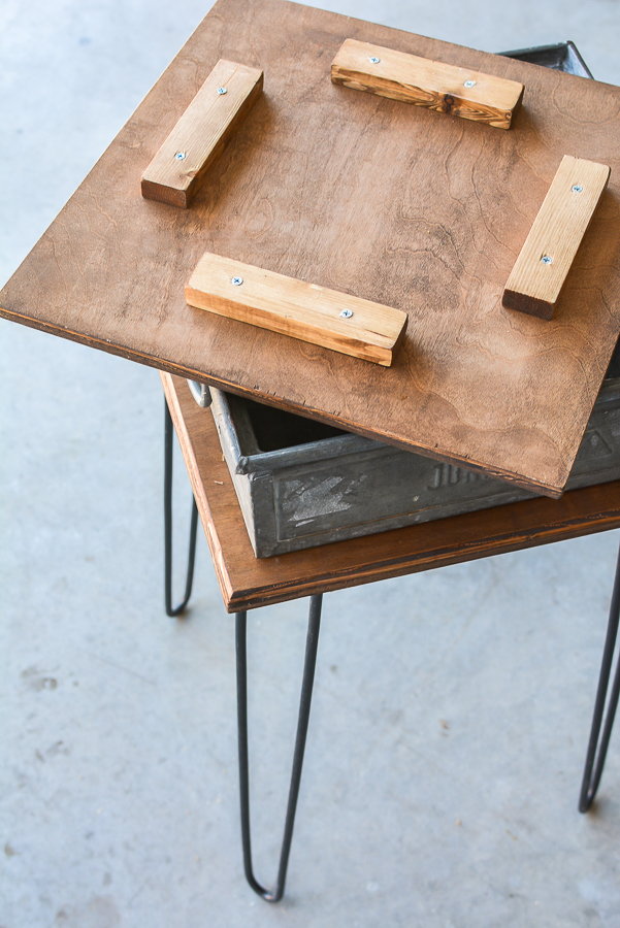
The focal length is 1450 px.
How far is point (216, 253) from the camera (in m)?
1.17
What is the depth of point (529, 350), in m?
1.13
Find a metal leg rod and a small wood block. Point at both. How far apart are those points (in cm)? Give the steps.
Metal leg rod: at (297, 752), depth: about 142.4 cm
Small wood block: at (296, 308), depth: about 111.9 cm
Gap in the image plane: about 40.3 cm
Depth gap = 142.4 - 111.9 = 30.5 cm
Straight-line distance = sqrt(gap in the image plane^2 + depth gap^2) = sqrt(40.3^2 + 30.5^2) = 50.5 cm
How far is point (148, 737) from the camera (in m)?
1.74
